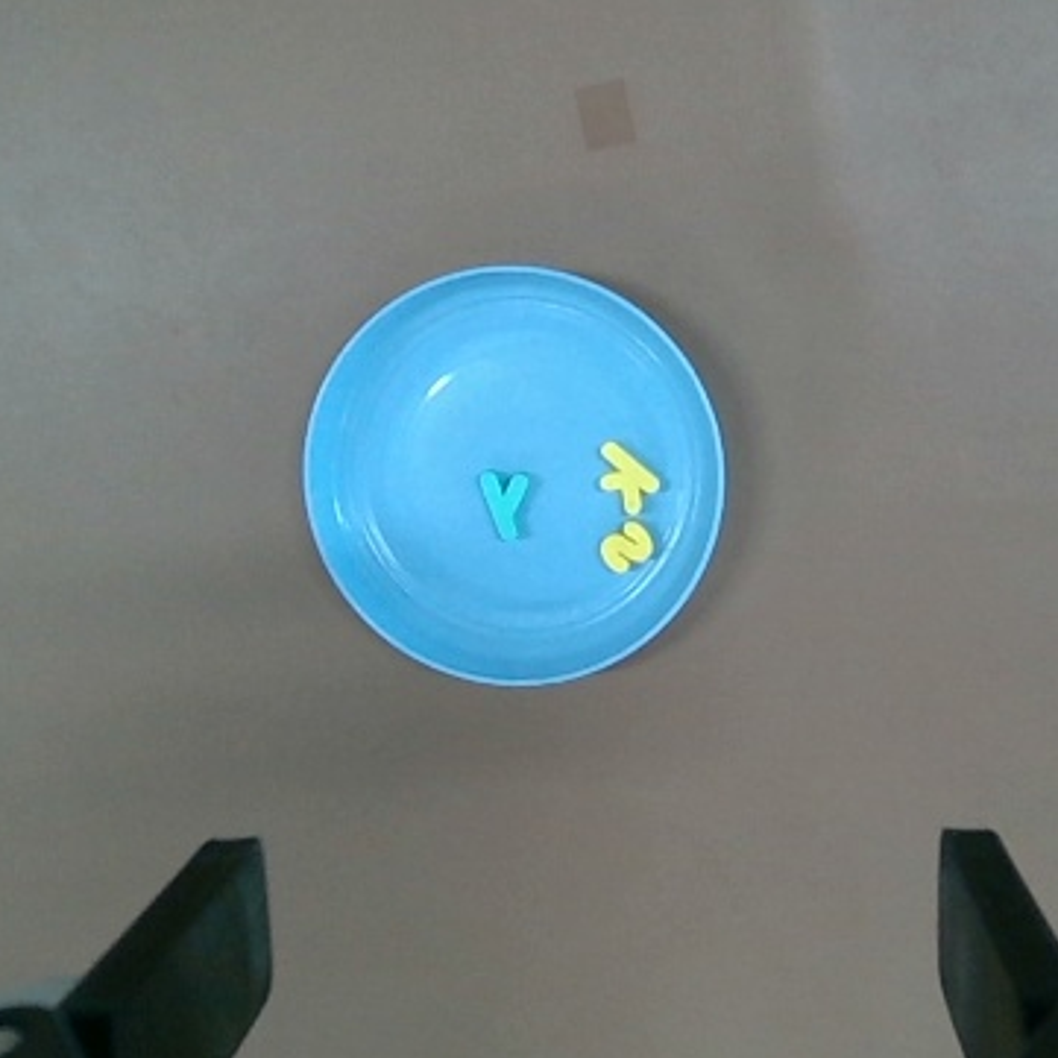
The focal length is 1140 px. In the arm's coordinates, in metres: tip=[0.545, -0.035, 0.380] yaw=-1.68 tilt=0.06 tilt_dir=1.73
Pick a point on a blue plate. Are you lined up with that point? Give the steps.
Blue plate: at (511, 429)
Spot straight below the gripper: (707, 476)
Error right in the image ≈ -0.094 m
Error up in the image ≈ 0.022 m
Image right, in the arm's axes = (cos(yaw), sin(yaw)) = (cos(-1.68), sin(-1.68)) = (-0.109, -0.994)
Image up, in the arm's axes = (-sin(yaw), cos(yaw)) = (0.994, -0.109)
Move = error right × image right + error up × image up = -0.094 × (-0.109, -0.994) + 0.022 × (0.994, -0.109) = (0.032, 0.091) m
Target = tip + move = (0.545, -0.035) + (0.032, 0.091) = (0.577, 0.056) m
Distance to move = √(0.032² + 0.091²) = 0.096 m
Lined up (within 0.02 m)? 0.096 ≥ 0.02, so no
